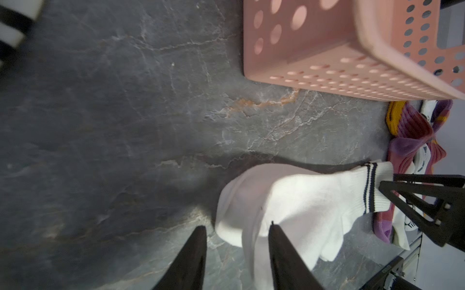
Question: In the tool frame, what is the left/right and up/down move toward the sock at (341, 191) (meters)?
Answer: Right by 0.123 m; down by 0.043 m

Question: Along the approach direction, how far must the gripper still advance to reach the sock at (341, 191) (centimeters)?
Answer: 8.1 cm

